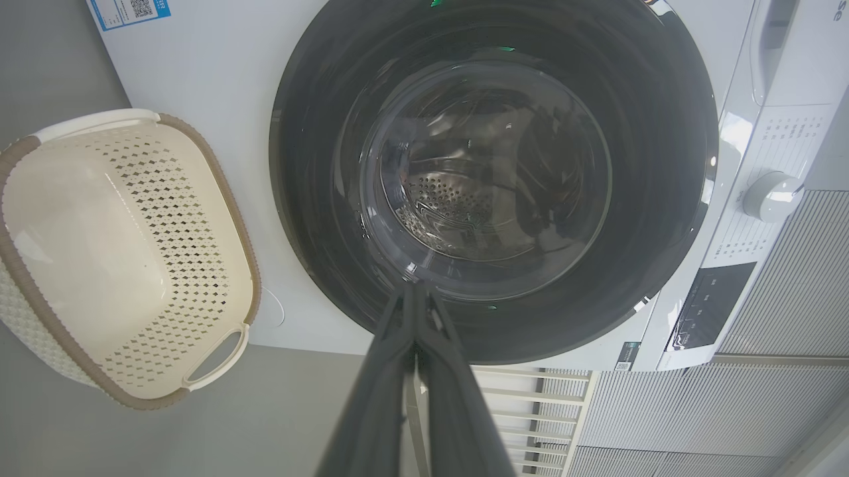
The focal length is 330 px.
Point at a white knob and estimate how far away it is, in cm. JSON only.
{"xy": [773, 196], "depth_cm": 31.0}
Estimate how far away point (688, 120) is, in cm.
27.6
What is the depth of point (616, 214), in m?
0.34
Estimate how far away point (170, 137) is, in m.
0.34
